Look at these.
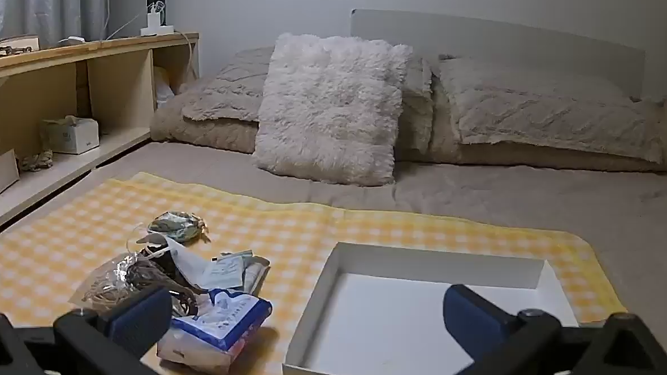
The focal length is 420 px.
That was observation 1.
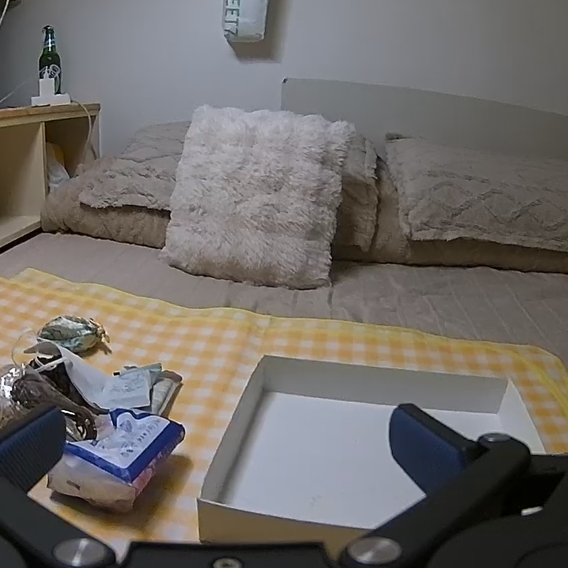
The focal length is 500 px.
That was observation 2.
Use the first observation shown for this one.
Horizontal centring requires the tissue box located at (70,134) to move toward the right.
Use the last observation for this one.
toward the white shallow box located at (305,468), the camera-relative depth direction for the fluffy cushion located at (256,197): closer
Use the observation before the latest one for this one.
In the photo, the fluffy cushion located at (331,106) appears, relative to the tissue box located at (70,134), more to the right.
